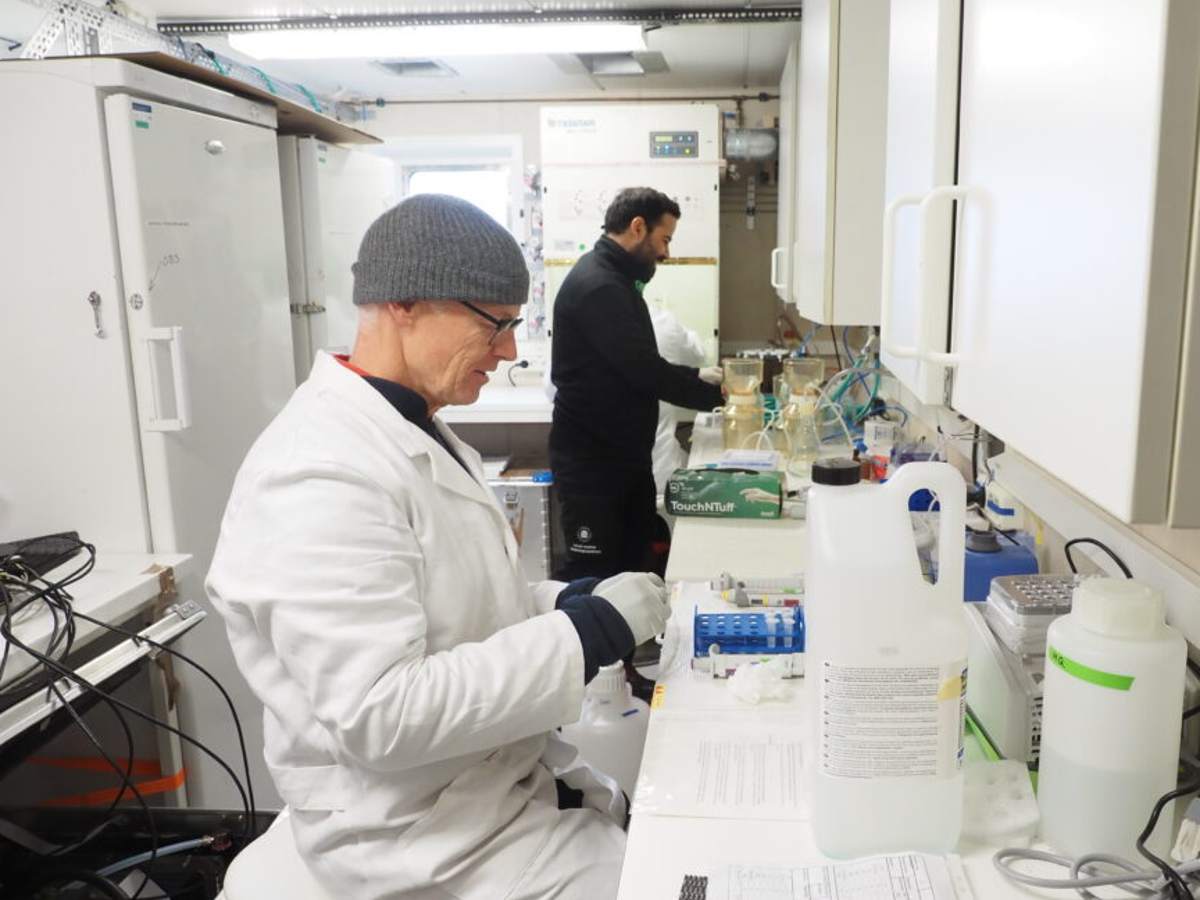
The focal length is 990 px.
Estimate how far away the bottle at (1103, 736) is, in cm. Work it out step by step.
Edges: (1121, 578), (1105, 854)
Real size ~ 26.3 cm
Apparent size = sqrt((1121 - 1105)**2 + (854 - 578)**2) = 276 px
Depth = focal length * real size / apparent size = 990 * 26.3 / 276 = 94.3 cm
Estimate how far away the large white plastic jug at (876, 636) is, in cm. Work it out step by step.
Edges: (897, 467), (895, 852)
Real size ~ 36.1 cm
Apparent size = sqrt((897 - 895)**2 + (852 - 467)**2) = 385 px
Depth = focal length * real size / apparent size = 990 * 36.1 / 385 = 92.8 cm
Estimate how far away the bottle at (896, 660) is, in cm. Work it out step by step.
Edges: (899, 467), (899, 851)
Real size ~ 36.0 cm
Apparent size = 851 - 467 = 384 px
Depth = focal length * real size / apparent size = 990 * 36.0 / 384 = 92.8 cm
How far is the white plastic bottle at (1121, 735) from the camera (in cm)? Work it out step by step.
Edges: (1121, 578), (1105, 854)
Real size ~ 26.2 cm
Apparent size = sqrt((1121 - 1105)**2 + (854 - 578)**2) = 276 px
Depth = focal length * real size / apparent size = 990 * 26.2 / 276 = 94.0 cm
